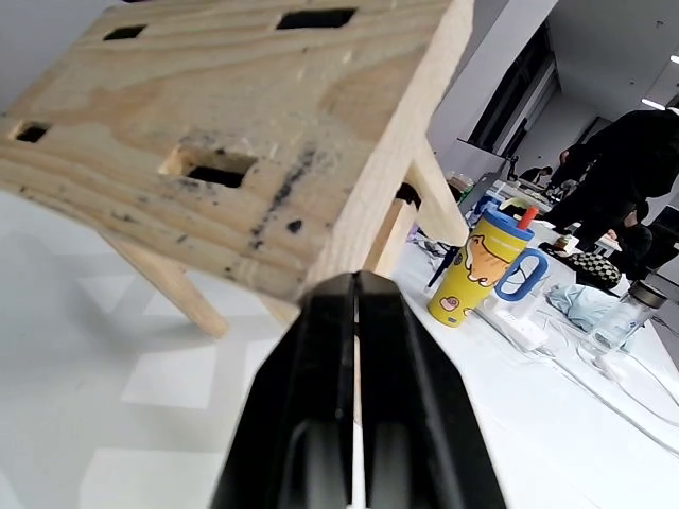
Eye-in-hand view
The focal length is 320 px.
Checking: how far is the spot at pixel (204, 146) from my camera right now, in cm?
11.3
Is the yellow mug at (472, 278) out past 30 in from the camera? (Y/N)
N.
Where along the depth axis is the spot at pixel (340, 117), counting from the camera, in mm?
104
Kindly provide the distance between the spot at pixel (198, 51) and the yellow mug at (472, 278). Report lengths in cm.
48.6
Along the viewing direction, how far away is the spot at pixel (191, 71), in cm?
13.7
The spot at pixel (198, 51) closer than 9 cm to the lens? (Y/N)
N.
